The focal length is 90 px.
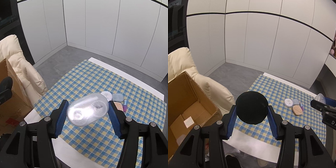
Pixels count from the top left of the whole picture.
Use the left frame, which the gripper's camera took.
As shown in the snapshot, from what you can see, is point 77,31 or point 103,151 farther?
point 77,31

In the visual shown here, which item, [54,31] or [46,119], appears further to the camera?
[54,31]

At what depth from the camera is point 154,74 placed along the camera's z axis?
3.251 ft

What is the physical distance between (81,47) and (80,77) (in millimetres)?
1156

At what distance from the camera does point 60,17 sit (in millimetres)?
1091

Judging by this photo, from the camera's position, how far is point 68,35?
1404 mm

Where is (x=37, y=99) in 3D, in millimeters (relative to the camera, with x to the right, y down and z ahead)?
(-257, 90, 435)

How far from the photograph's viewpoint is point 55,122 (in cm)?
7.4

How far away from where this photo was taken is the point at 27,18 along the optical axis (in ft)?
2.199

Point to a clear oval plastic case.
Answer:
(87,109)

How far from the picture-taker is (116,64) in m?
1.212

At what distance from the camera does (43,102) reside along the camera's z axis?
1.213 feet

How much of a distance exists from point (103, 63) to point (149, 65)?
90.1 centimetres

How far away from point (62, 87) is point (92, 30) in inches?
41.66

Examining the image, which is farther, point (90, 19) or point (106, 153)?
point (90, 19)

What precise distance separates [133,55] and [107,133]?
3.615 feet

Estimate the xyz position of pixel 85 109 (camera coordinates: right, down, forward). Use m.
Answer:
(0.002, 0.033, 0.110)

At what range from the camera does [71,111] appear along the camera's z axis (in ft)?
0.356
